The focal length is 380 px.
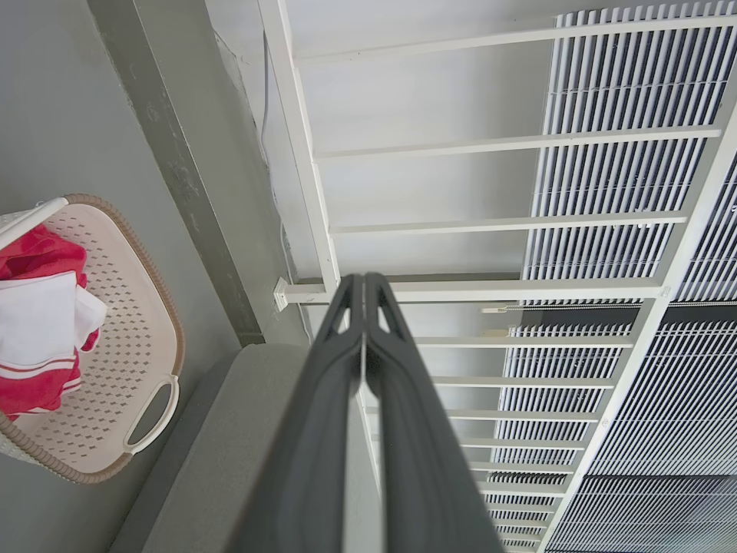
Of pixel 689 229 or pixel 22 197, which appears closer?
pixel 22 197

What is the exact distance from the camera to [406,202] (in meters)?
1.124

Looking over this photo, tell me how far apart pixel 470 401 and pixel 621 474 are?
76.3cm

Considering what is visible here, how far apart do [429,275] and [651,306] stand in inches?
23.28

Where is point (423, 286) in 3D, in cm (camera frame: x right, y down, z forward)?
(15.0, 2.5, 105.2)

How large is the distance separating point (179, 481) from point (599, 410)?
123.9 cm

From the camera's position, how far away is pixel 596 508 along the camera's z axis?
1.679 m

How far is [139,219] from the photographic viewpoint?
630 mm

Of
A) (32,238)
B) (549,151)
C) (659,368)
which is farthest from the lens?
(659,368)

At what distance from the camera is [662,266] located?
0.921 meters

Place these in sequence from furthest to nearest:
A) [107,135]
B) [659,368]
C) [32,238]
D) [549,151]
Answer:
1. [659,368]
2. [549,151]
3. [107,135]
4. [32,238]

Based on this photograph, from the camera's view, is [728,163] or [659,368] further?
[659,368]

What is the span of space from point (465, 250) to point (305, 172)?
0.583m

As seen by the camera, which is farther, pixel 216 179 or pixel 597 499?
pixel 597 499

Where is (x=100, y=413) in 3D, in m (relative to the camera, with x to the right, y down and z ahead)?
(-0.342, 0.176, 0.455)

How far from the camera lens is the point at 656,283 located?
3.094 feet

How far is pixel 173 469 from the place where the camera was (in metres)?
0.580

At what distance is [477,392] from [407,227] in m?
0.768

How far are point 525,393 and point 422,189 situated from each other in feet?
2.599

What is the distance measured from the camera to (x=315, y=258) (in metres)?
1.230

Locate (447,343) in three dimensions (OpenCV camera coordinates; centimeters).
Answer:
(23.6, 20.2, 115.9)

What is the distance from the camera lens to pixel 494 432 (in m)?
1.464

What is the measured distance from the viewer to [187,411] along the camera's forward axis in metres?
0.687
